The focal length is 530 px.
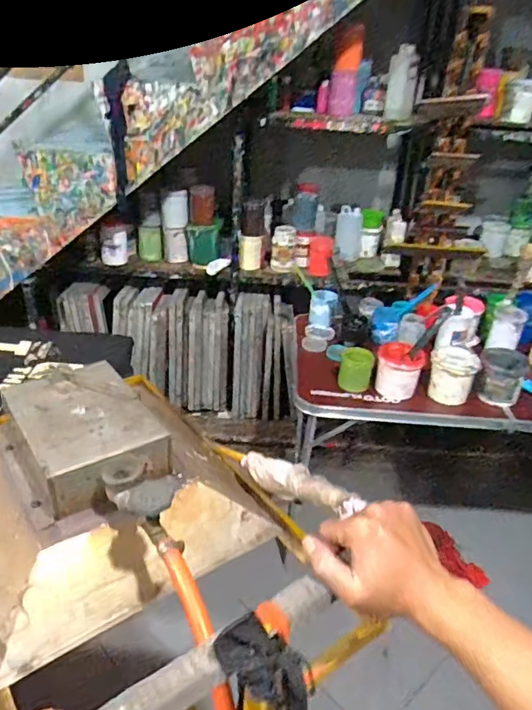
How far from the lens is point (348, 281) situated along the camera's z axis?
6.753ft

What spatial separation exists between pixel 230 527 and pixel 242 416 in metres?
1.64

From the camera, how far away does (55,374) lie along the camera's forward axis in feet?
2.37

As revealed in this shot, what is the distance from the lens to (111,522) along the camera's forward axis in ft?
1.99

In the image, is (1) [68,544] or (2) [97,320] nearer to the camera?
(1) [68,544]

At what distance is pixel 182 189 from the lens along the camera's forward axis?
1.94 meters

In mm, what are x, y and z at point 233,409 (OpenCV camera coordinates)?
(-140, 235, 2301)

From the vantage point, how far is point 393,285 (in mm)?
2132

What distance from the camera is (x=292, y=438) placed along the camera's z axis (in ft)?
7.42

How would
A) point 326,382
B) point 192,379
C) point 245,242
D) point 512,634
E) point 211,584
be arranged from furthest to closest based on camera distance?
point 192,379 > point 245,242 > point 326,382 > point 211,584 > point 512,634

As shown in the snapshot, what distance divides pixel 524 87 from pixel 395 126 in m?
0.49

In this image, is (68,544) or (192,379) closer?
(68,544)

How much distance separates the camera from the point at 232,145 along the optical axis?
5.941 feet

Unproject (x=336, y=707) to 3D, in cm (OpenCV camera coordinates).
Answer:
(18.5, 92.7, 140.2)

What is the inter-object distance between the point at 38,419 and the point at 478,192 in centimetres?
207.6

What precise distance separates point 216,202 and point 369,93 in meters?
0.64

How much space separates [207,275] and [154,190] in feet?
1.20

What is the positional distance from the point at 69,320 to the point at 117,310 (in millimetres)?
185

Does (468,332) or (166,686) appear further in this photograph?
(468,332)

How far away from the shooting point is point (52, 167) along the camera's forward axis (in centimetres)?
168.5

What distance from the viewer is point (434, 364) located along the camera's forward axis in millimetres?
1491

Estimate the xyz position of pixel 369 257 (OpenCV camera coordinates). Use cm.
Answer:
(43.3, -40.8, 223.6)

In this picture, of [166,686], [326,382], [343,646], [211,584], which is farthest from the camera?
[326,382]
